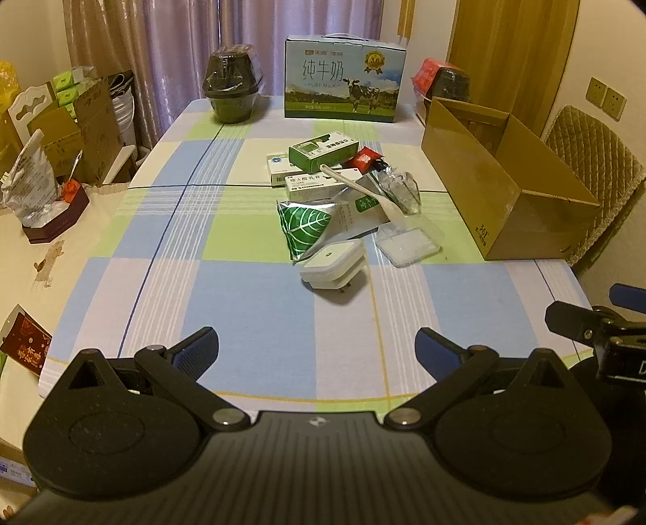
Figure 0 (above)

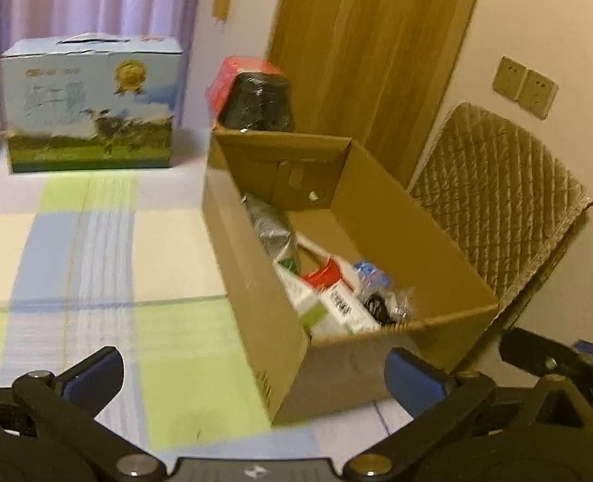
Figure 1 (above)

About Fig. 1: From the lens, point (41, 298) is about 0.372 m away.
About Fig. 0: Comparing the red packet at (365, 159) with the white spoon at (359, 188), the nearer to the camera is the white spoon.
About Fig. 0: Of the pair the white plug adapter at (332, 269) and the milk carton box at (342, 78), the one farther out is the milk carton box.
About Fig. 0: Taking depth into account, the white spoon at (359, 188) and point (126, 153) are 1.357 m apart.
